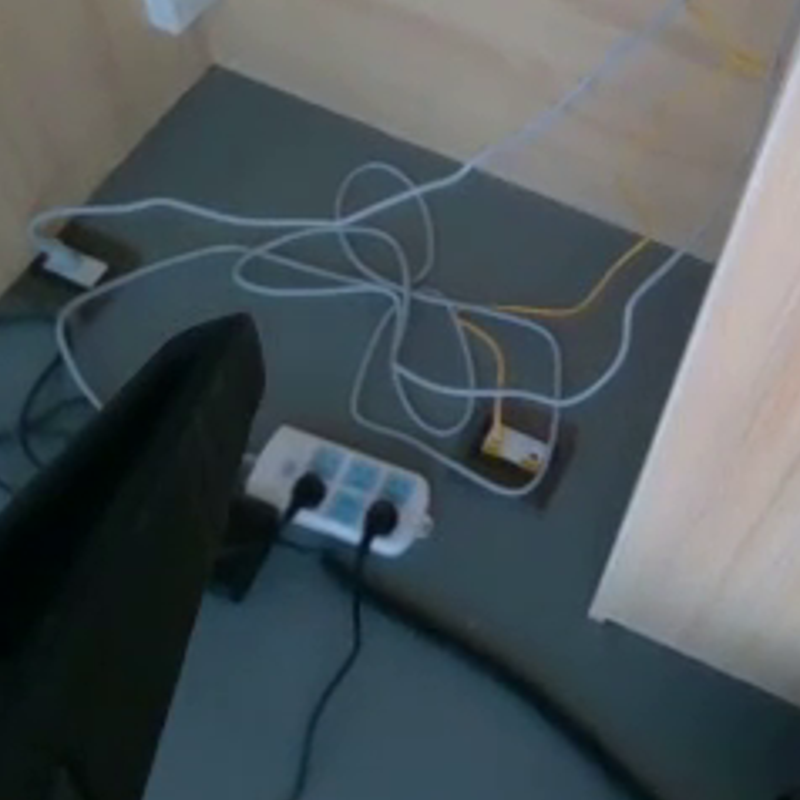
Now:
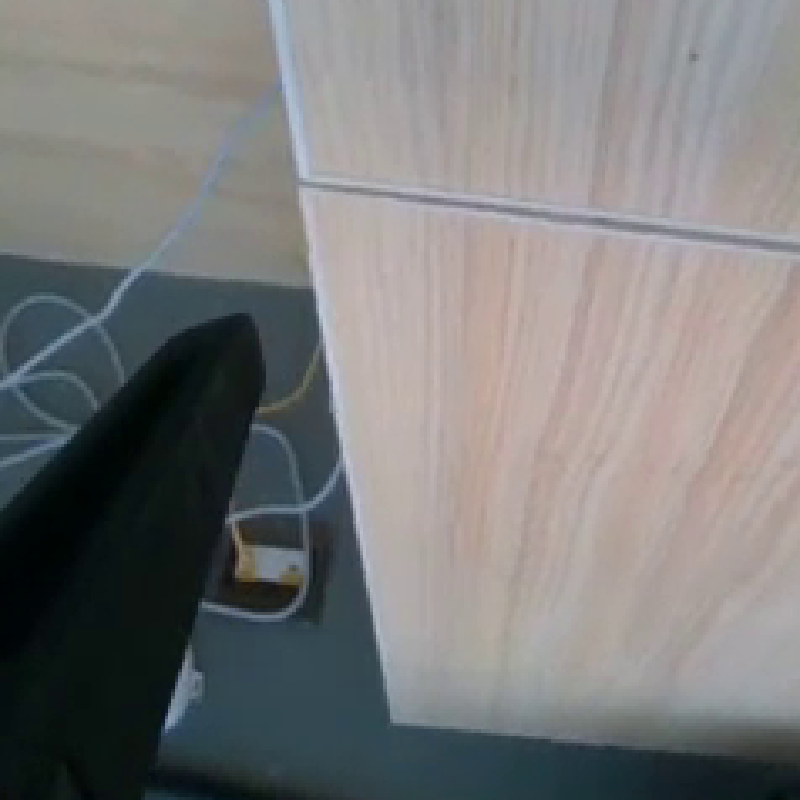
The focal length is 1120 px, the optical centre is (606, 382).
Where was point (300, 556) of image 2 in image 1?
[543, 447]
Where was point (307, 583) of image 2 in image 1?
[544, 471]
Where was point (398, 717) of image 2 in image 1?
[598, 609]
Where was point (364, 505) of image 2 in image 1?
[700, 348]
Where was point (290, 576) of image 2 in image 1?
[529, 462]
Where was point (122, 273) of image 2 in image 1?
[455, 164]
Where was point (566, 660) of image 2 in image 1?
[792, 578]
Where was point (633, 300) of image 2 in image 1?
out of view
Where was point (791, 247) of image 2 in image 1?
out of view
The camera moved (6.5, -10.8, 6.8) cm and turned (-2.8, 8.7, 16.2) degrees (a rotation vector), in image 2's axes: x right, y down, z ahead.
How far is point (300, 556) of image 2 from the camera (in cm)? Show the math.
In image 1: (543, 447)
Lens distortion: small
Corrected for the turn = (543, 447) rotated by (2.8, -8.7, -16.2) degrees = (386, 433)
Shift in y = 433 − 556 = -123 px
Pixels from centre = 433 − 382 = 51 px
Depth = (focal length × move down − pixels from centre × move ahead) / shift = (1120 × (-10.8) − 51 × 6.8) / (-123) = (-12096 − 346.8) / (-123) = -12442.8 / (-123) = 101.2 cm
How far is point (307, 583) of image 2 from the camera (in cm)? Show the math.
In image 1: (544, 471)
Lens distortion: small
Corrected for the turn = (544, 471) rotated by (2.8, -8.7, -16.2) degrees = (394, 456)
Shift in y = 456 − 583 = -127 px
Pixels from centre = 456 − 382 = 74 px
Depth = (focal length × move down − pixels from centre × move ahead) / shift = (1120 × (-10.8) − 74 × 6.8) / (-127) = (-12096 − 503.2) / (-127) = -12599.2 / (-127) = 99.2 cm
